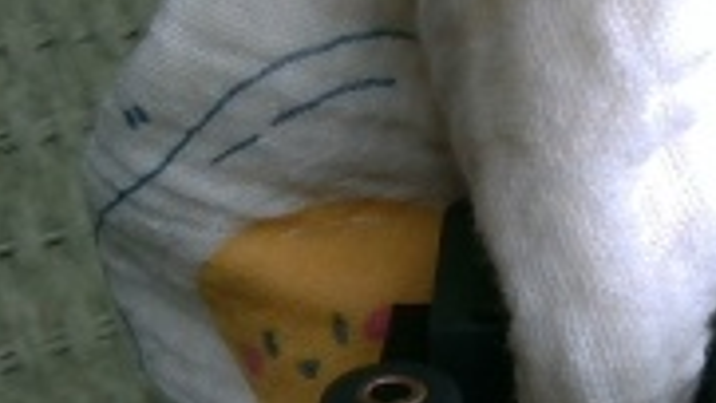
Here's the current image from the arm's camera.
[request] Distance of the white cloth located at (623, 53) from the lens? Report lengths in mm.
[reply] 70mm.
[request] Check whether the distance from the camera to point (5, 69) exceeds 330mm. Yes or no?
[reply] No.
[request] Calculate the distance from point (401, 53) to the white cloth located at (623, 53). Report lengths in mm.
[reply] 28mm.
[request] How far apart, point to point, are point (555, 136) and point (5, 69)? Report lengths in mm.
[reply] 188mm.
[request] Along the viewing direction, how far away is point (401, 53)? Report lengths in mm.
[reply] 92mm.
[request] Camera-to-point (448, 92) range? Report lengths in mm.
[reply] 82mm.
